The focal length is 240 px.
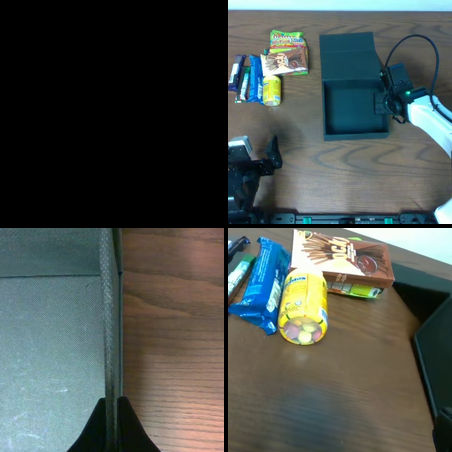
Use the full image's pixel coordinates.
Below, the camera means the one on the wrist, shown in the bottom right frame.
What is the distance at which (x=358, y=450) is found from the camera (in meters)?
0.231

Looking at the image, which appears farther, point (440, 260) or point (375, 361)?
point (440, 260)

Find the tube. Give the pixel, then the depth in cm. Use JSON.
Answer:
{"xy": [302, 312], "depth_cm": 25.1}

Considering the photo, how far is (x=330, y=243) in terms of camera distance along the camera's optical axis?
0.333 meters

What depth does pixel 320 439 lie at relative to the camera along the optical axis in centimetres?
22.5

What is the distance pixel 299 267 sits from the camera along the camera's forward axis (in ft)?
0.984

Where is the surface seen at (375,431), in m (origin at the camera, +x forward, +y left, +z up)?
(0.250, -0.036, -0.095)

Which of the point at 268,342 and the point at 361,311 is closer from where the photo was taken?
the point at 268,342

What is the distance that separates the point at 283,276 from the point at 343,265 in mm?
84

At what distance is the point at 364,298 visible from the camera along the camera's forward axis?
1.315ft

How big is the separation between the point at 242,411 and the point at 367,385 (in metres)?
0.142

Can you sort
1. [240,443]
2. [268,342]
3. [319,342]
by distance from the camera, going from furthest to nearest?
[319,342]
[268,342]
[240,443]

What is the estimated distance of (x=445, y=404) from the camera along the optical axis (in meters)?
0.271

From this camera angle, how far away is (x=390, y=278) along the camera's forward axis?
0.338m

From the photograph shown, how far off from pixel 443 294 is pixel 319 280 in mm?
323

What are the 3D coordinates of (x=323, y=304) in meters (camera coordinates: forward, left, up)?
(0.277, 0.019, 0.042)

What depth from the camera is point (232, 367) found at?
0.785 ft

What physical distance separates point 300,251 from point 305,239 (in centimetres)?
2.7
